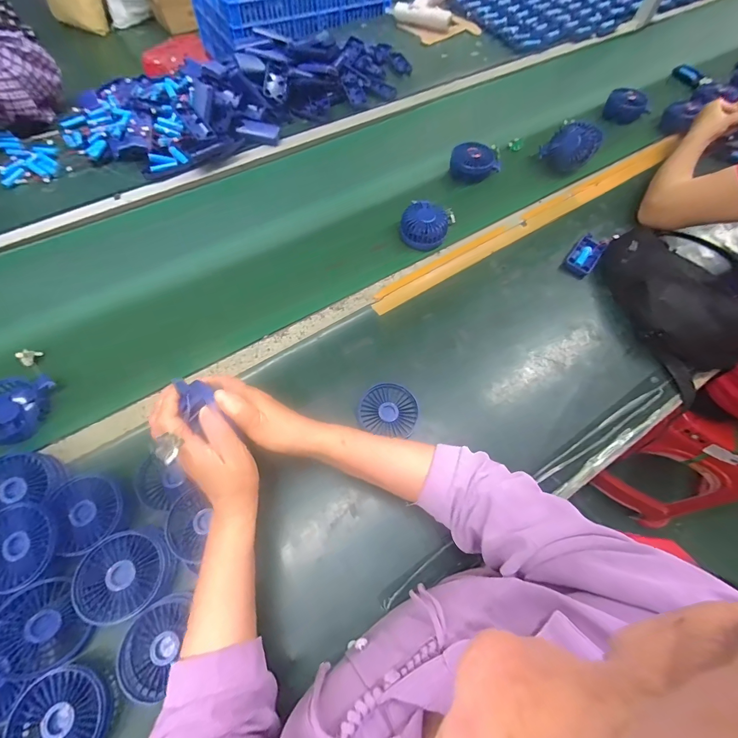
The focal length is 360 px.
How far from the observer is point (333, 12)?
1.124 meters

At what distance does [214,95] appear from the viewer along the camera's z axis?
710 mm

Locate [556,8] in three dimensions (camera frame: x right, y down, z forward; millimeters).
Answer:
(496, -951, 938)

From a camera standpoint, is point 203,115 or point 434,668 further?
point 203,115

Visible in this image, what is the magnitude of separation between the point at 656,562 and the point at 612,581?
0.102 feet

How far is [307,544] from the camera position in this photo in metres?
0.438

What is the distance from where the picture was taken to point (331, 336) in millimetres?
564

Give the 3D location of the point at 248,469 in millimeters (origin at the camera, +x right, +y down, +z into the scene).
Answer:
(-125, 105, 369)

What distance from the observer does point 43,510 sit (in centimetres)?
41.0

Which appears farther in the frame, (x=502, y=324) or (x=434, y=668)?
(x=502, y=324)

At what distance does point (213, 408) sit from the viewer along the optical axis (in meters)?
0.346

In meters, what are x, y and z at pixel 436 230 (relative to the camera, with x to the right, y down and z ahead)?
(0.119, -0.244, 0.628)

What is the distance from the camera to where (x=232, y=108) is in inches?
28.59

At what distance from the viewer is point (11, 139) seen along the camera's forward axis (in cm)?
70.8

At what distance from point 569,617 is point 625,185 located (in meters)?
0.743

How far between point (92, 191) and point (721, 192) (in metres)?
1.100

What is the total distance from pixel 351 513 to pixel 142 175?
2.408 ft

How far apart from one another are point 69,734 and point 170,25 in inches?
111.93

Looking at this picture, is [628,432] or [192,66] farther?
[192,66]

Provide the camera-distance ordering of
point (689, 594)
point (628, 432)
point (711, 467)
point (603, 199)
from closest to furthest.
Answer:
1. point (689, 594)
2. point (628, 432)
3. point (603, 199)
4. point (711, 467)

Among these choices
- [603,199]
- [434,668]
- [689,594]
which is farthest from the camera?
[603,199]

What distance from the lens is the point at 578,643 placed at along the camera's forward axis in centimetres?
20.6

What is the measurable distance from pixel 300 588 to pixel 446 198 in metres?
0.773
